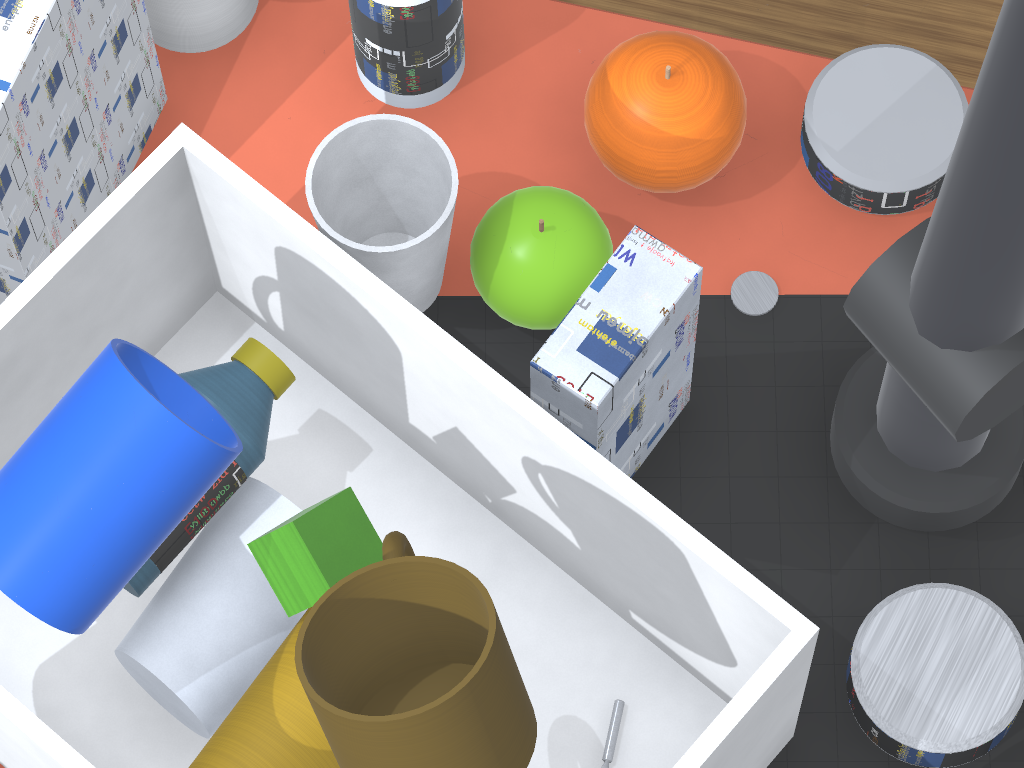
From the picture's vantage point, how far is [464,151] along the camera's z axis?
5.599 feet

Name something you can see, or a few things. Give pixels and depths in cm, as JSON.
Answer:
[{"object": "coin", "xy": [754, 293], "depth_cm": 167.1}, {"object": "can", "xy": [882, 128], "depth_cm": 167.0}]

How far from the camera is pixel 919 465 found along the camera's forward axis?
159.6cm

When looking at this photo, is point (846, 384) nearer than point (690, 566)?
No

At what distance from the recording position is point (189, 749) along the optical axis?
5.195 feet

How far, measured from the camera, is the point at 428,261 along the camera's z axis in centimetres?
160.1

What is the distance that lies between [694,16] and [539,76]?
402mm

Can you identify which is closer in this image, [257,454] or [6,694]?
[6,694]

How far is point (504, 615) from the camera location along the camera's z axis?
160.7 cm

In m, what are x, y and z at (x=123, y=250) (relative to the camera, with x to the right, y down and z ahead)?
(-0.183, -0.063, 1.542)

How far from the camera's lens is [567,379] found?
147.9 centimetres

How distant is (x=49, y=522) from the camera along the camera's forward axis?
4.705 ft

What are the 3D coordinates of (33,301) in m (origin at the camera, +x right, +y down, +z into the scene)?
(-0.219, -0.038, 1.495)

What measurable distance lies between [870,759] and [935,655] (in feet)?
0.203

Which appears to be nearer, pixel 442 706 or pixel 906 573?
pixel 442 706

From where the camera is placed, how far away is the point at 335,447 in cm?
164.1

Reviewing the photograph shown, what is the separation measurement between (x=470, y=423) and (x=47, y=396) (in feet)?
0.692

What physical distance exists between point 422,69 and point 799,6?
1.477 ft
